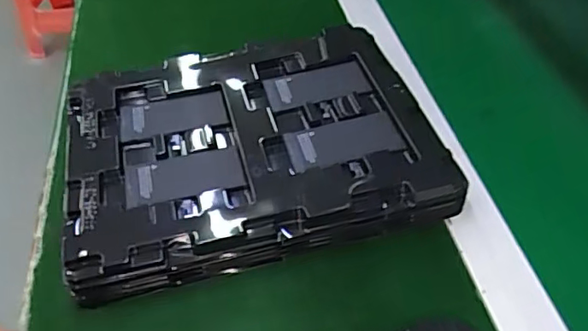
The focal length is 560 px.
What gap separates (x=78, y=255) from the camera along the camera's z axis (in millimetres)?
355

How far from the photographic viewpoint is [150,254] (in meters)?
0.36

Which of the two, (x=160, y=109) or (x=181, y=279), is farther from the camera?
(x=160, y=109)

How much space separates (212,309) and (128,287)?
0.190 feet

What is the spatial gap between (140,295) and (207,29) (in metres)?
0.45

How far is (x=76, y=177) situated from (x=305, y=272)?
0.597 ft

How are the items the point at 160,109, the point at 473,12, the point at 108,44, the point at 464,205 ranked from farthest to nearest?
the point at 473,12, the point at 108,44, the point at 160,109, the point at 464,205

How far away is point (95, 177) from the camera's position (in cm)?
40.9

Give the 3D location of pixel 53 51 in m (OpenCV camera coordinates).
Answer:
(-0.794, -0.377, 1.841)

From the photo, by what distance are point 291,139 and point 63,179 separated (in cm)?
17.4

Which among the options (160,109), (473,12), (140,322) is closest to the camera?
(140,322)

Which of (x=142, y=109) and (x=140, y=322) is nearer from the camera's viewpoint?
(x=140, y=322)

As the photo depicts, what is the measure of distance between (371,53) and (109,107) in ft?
0.78

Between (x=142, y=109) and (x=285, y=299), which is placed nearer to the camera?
(x=285, y=299)

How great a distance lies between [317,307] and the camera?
0.37m

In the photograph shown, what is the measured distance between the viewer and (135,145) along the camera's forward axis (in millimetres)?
449

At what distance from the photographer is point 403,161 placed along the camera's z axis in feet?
1.36

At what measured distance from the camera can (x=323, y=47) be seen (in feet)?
1.75

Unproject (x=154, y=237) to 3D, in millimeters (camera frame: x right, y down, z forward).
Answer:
(-92, 47, 367)

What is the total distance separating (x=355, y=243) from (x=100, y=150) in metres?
0.21

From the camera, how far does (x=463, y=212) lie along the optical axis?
40.6cm

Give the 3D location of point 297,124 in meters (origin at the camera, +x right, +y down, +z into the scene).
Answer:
(0.003, -0.034, 0.455)

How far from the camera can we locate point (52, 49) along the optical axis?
1.84 metres
